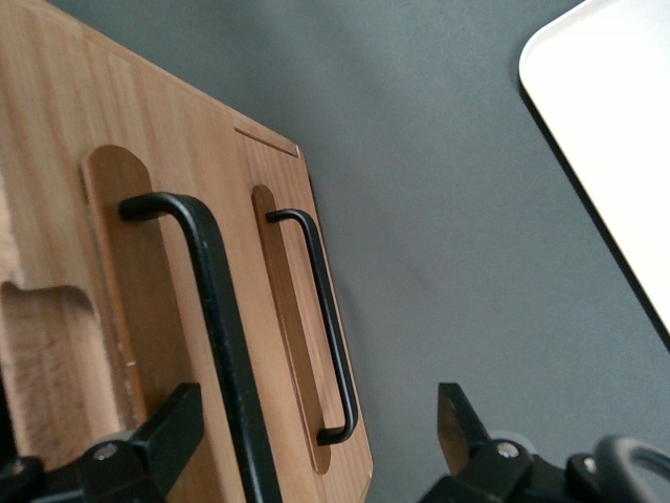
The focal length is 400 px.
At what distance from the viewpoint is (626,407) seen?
0.34 m

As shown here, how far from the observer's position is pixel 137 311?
153mm

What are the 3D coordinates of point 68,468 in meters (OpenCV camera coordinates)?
(-0.068, 0.054, 0.100)

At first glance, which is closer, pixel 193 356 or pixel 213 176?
pixel 193 356

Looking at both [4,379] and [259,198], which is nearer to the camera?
[4,379]

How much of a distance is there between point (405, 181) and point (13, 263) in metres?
0.32

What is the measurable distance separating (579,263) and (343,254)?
0.21 meters

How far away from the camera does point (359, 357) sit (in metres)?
0.41

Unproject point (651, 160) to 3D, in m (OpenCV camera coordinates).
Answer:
(0.255, -0.074, 0.326)

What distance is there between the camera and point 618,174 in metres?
0.33

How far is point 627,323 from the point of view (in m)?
0.34

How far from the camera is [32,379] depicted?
121 millimetres

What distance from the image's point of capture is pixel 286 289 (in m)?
0.29

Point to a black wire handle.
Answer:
(220, 305)

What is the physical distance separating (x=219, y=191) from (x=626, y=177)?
324 mm

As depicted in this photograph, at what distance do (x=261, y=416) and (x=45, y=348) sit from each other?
76 millimetres

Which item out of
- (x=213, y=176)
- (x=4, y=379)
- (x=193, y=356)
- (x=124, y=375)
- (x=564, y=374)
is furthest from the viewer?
(x=564, y=374)

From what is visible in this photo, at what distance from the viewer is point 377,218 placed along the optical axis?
39.2 centimetres
